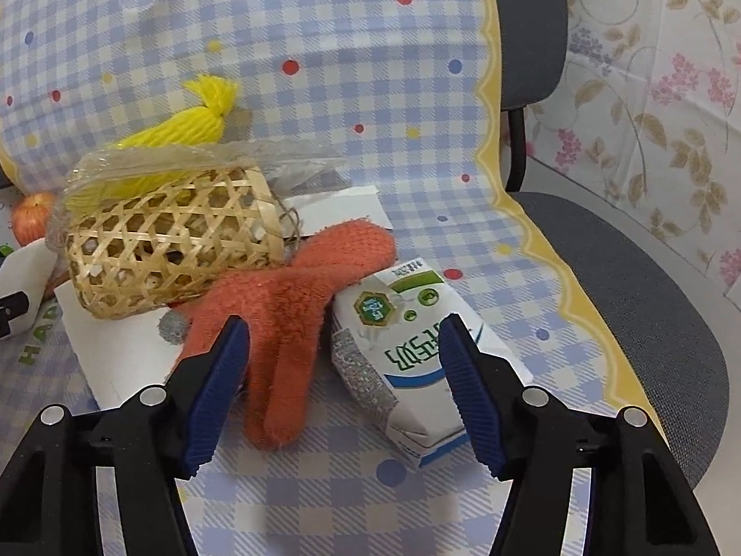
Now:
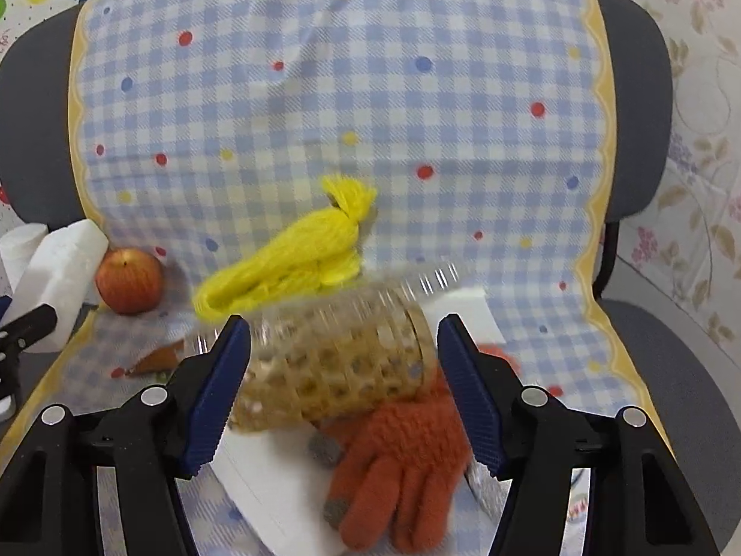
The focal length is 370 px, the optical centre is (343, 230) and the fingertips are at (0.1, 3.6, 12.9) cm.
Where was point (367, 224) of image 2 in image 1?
[242, 127]
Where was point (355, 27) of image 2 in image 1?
out of view
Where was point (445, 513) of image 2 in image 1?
[303, 398]
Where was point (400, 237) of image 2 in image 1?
[277, 138]
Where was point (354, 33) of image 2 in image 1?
out of view
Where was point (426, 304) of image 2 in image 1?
[312, 204]
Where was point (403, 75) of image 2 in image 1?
out of view
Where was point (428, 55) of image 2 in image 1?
out of view
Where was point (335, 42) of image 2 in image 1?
out of view
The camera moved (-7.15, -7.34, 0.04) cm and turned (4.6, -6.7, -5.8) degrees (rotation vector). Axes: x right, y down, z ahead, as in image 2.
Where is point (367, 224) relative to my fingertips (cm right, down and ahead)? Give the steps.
Match in image 1: (242, 127)
Lens distortion: too large to triangulate
Depth ≈ 35.9 cm
Right of the camera = (x − centre x) × depth / focal length = (367 − 343) × 35.9 / 370 = 2.3 cm
Down from the camera = (y − centre y) × depth / focal length = (224 − 230) × 35.9 / 370 = -0.6 cm
Offset = (right, down, depth) − fingertips = (2.3, -0.6, 35.9) − (0.1, 3.6, 12.9) = (2.2, -4.2, 23.0) cm
Between the fingers? no
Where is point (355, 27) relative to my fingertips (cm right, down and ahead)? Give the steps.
Match in image 1: out of view, so can't triangulate
Depth ≈ 28.9 cm
Right of the camera ≈ 1.1 cm
Down from the camera ≈ -17.7 cm
Offset = (right, down, depth) − fingertips = (1.1, -17.7, 28.9) − (0.1, 3.6, 12.9) = (1.0, -21.3, 16.0) cm
Between the fingers? no
